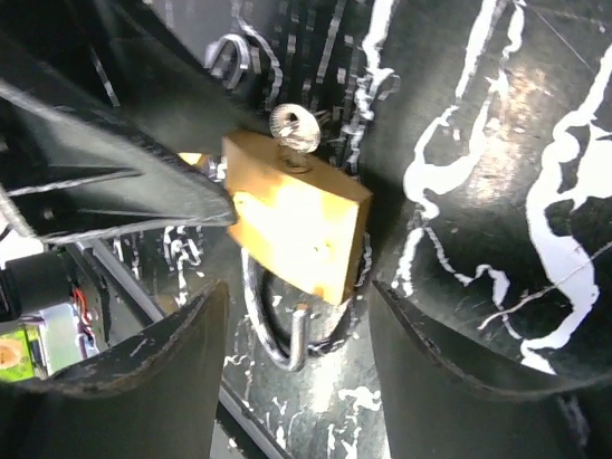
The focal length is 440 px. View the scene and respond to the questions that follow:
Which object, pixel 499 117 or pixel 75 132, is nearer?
pixel 499 117

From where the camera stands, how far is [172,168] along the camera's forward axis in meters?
0.14

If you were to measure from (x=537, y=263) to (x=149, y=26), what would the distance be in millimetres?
159

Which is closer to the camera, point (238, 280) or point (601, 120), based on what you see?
point (601, 120)

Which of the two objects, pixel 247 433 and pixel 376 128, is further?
pixel 247 433

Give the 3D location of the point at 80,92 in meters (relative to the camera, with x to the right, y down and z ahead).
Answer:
(-0.072, -0.044, 0.139)

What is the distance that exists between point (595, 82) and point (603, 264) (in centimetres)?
4.4

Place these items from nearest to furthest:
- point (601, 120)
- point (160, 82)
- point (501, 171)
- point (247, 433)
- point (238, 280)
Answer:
point (601, 120) < point (501, 171) < point (160, 82) < point (238, 280) < point (247, 433)

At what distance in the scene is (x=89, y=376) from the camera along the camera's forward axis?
0.07 metres

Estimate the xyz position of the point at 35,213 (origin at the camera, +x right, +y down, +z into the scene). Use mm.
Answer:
(-101, -6, 161)

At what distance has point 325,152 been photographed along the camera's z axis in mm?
173

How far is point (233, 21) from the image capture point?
0.20 metres

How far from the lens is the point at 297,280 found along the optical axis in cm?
17.4

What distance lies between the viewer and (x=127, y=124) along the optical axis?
14.2 centimetres

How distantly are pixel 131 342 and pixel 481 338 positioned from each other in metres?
0.10

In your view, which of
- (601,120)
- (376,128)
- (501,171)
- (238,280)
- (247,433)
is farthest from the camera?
(247,433)

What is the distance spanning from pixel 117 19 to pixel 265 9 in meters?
0.06

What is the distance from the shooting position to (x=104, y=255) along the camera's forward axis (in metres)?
0.42

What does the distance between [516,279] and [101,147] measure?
5.40 inches

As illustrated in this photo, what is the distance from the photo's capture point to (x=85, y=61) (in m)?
0.18

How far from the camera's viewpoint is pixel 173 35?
0.17 meters

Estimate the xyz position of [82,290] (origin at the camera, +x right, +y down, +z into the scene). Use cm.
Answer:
(-24.6, 6.8, 47.6)

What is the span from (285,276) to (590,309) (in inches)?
4.11
